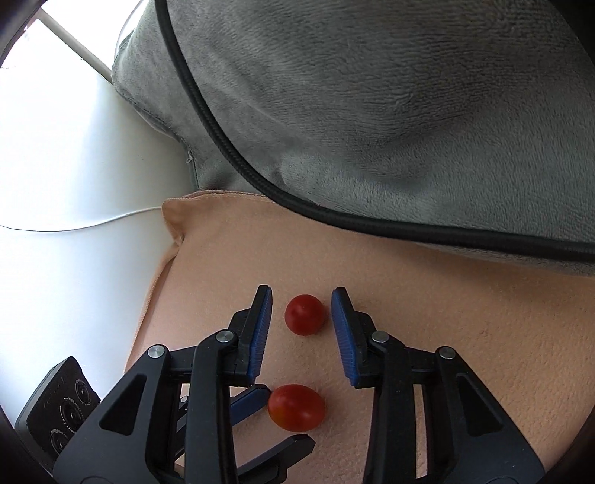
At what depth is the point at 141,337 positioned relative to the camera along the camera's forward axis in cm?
22.7

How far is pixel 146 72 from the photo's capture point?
10.3 centimetres

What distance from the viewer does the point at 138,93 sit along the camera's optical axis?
132 millimetres

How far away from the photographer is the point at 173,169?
9.09 inches

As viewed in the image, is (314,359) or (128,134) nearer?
(314,359)

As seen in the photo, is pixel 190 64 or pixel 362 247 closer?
pixel 190 64

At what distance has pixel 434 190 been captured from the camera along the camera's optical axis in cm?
8.1

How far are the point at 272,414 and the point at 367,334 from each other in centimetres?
7.5

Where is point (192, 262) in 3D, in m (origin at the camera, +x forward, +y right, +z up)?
(0.226, -0.113, -0.030)

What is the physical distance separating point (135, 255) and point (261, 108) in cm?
22.9

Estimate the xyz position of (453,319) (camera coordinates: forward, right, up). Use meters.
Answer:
(0.095, 0.082, -0.044)

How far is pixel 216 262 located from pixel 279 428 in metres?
0.154

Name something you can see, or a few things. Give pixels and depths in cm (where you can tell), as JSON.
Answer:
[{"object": "peach cloth", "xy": [464, 298], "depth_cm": 9.6}, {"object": "grey plush blanket", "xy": [372, 111], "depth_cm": 6.2}, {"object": "black braided cable", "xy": [231, 148]}, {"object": "smaller tomato", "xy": [305, 315], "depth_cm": 12.3}]

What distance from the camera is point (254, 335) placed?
3.20 inches

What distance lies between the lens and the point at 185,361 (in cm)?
6.5

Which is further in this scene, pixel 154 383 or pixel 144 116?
pixel 144 116

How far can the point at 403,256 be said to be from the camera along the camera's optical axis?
12.4 centimetres

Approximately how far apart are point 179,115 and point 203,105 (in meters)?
0.137
